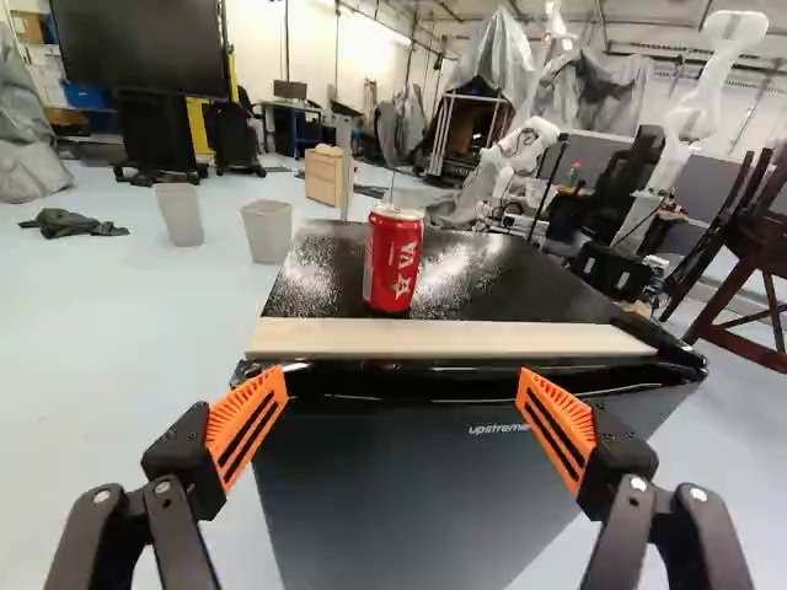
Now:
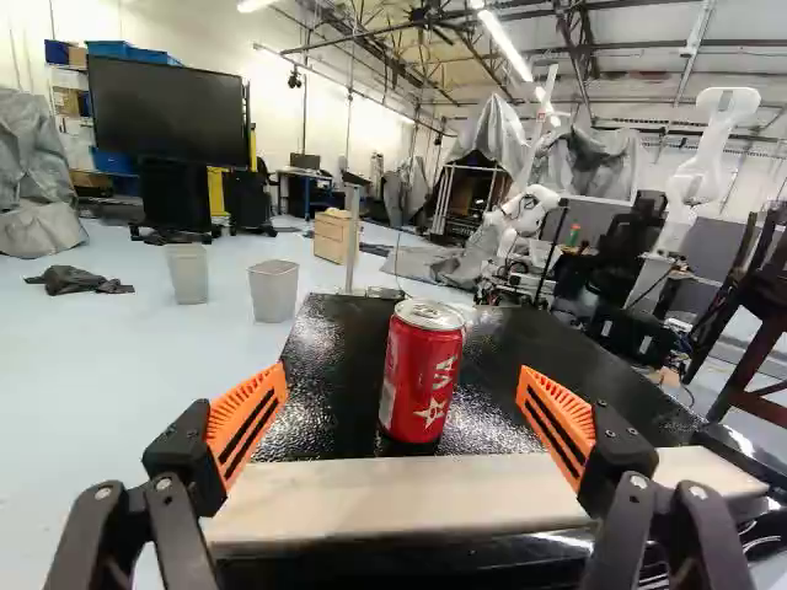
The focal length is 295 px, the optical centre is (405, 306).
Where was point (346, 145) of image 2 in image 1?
[335, 70]
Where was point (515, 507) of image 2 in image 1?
[457, 346]
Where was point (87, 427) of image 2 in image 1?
[109, 355]
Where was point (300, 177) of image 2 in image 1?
[286, 109]
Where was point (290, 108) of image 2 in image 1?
[271, 27]
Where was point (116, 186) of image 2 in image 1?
[92, 123]
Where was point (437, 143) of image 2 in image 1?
[436, 67]
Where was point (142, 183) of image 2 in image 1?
[120, 119]
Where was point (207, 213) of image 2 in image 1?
[191, 151]
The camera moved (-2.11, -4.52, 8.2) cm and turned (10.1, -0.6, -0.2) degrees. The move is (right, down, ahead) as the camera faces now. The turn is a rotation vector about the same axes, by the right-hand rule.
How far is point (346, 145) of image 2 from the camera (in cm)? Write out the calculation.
Same point in image 1: (335, 70)
Lens distortion: small
Without the rotation = (335, 70) rotated by (-10.1, 0.6, 0.2) degrees = (346, 146)
Shift in y = 146 - 145 = 1 px, too small to triangulate
Depth by eye ~ 743.6 cm
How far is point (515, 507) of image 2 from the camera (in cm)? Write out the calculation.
Same point in image 1: (457, 346)
Lens distortion: small
Without the rotation = (457, 346) rotated by (-10.1, 0.6, 0.2) degrees = (462, 401)
Shift in y = 401 - 507 = -106 px
Pixels from centre = 401 - 306 = 95 px
Depth = (focal length * move down - pixels from centre * move ahead) / shift = (295 * (-4.52) - 95 * 8.2) / (-106) = (-1333.4 - 779) / (-106) = -2112.4 / (-106) = 19.9 cm
